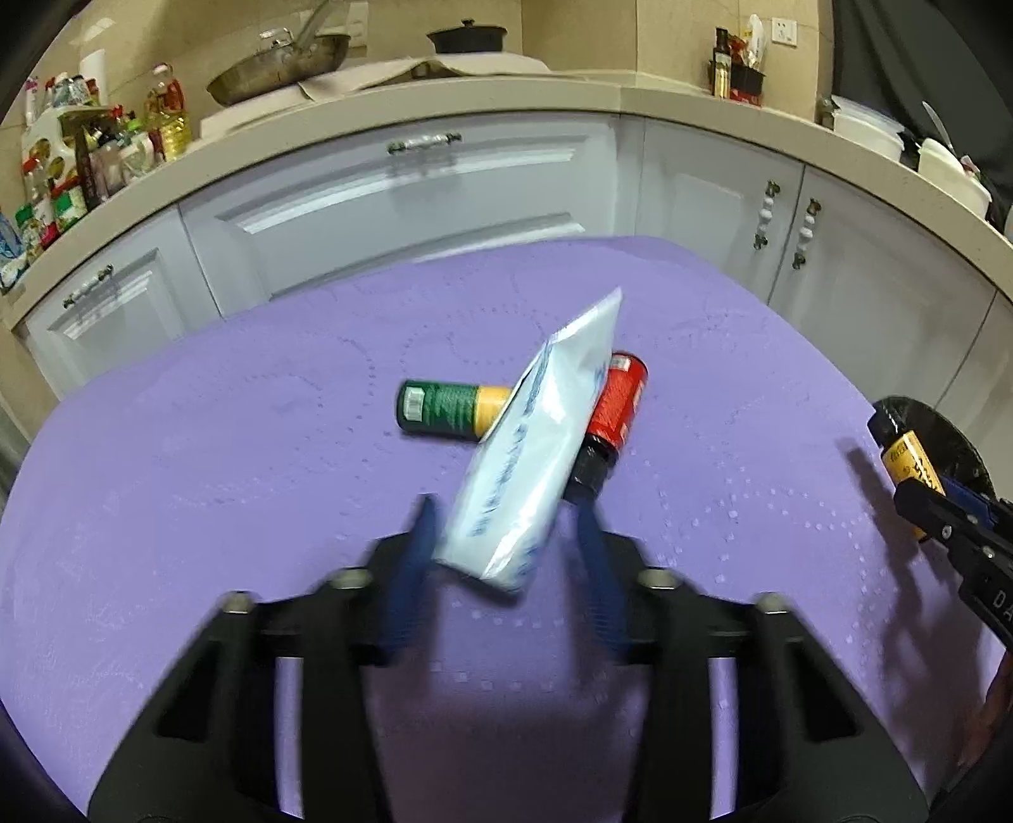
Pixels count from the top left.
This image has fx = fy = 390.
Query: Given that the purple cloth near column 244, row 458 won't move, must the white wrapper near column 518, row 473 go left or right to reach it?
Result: left
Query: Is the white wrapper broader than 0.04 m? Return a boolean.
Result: false
